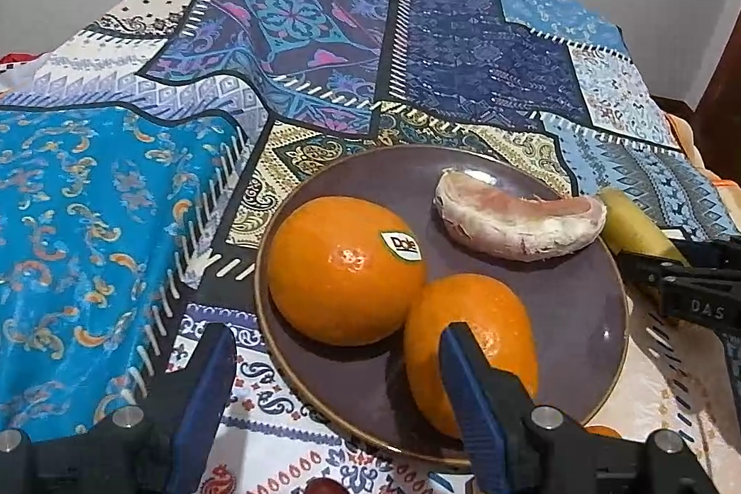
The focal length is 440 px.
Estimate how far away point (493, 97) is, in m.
0.378
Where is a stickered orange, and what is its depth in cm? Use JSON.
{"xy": [343, 271], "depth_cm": 15.9}
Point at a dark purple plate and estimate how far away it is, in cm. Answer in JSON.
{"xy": [588, 324], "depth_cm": 19.7}
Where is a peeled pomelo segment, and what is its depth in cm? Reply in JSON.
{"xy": [520, 218], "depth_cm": 22.4}
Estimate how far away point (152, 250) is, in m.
0.195
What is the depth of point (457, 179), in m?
0.249
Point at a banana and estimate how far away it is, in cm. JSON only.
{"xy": [634, 228], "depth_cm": 23.5}
